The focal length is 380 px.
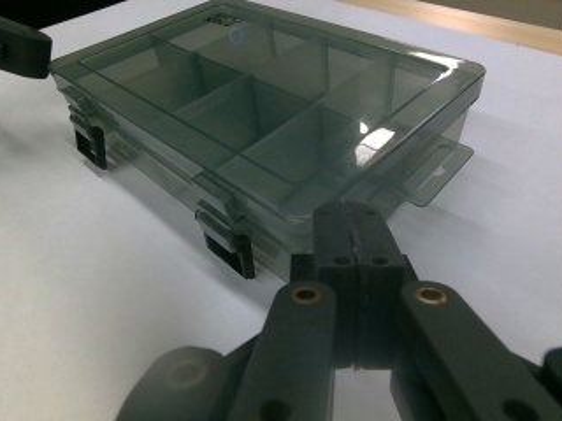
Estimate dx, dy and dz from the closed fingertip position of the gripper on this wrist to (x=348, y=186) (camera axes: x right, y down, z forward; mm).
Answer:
(6, -15, 20)

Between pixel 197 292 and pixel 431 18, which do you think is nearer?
pixel 197 292

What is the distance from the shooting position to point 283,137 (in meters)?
0.158

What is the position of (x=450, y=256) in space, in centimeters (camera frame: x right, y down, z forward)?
(7.2, 2.0, 15.7)

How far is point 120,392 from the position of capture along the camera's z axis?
0.137 metres

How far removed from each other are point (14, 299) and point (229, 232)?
10.3cm

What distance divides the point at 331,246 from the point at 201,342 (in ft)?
0.281

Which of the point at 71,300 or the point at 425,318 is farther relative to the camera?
the point at 71,300

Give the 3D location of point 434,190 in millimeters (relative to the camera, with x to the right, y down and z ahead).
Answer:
(57, -8, 138)

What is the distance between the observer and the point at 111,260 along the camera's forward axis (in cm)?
17.9

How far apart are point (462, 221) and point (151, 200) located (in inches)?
6.07

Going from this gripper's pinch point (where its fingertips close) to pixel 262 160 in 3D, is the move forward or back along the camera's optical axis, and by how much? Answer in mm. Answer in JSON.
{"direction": "forward", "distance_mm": 32}

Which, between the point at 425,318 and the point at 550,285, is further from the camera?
the point at 550,285

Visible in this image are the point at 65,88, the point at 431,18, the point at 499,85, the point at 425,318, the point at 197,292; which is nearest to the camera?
the point at 425,318

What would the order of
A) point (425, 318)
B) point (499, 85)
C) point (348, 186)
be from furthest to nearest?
point (499, 85) > point (348, 186) > point (425, 318)

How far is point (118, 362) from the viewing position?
5.70 inches

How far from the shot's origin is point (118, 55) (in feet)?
0.756

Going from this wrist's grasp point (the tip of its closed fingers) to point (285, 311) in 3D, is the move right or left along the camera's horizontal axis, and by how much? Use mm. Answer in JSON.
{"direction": "left", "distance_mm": 17}

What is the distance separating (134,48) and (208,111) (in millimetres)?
89

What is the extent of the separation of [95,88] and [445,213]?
181mm

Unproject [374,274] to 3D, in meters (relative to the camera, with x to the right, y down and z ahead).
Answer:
(0.019, 0.013, 0.074)

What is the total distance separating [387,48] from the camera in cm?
19.9

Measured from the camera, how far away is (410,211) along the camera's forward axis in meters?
0.177

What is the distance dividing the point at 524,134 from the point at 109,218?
0.229 meters

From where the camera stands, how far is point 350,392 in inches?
4.95

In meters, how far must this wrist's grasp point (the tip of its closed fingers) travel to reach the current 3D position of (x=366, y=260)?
0.036

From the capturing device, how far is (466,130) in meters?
0.214
